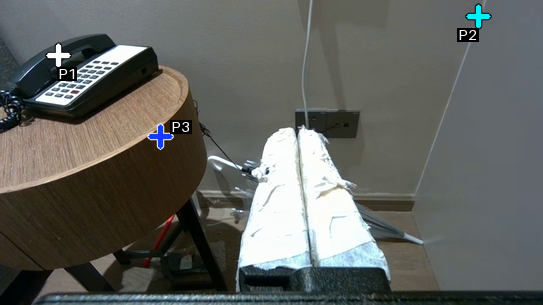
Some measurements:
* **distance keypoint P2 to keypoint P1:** 81.0 cm
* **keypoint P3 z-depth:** 38.8 cm
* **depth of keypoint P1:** 47.2 cm
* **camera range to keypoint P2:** 55.5 cm
